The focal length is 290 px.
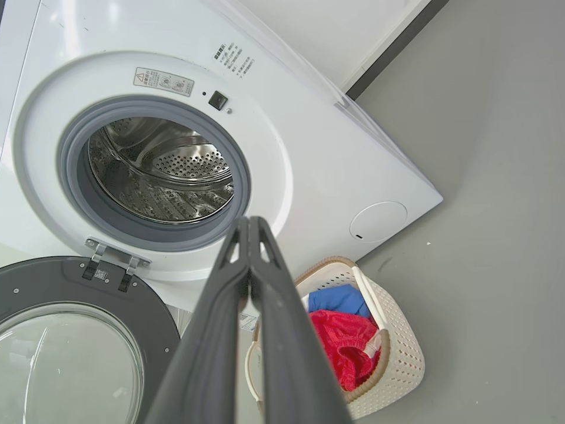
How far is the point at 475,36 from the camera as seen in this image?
0.766 meters

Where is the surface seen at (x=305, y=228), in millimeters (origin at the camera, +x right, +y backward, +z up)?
(43, -596, -33)

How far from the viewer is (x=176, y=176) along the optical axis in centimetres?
93.0

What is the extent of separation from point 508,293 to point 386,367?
0.231 metres

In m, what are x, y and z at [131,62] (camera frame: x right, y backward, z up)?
(-0.204, -0.367, 0.204)

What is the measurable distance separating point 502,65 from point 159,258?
0.869 metres

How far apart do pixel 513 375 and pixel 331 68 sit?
90.1cm

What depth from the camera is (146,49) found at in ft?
1.141

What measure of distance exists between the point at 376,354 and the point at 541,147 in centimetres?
45.7

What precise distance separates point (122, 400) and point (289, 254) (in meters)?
0.424

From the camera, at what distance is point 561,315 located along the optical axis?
42.4 centimetres

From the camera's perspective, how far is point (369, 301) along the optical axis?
458mm

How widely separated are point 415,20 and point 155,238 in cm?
98.7

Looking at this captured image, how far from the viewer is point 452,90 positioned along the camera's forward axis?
29.49 inches

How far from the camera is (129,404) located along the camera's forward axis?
50.0cm

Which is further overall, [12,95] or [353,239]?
[353,239]

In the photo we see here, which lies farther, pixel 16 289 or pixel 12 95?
pixel 16 289

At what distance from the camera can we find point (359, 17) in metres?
0.889

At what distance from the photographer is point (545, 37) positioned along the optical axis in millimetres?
621

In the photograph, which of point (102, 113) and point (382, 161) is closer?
point (102, 113)

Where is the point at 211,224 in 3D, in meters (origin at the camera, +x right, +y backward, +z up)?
(-0.153, -0.612, -0.027)

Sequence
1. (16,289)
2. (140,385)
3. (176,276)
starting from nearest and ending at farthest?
(16,289) < (140,385) < (176,276)

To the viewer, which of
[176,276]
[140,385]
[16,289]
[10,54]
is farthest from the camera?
[176,276]
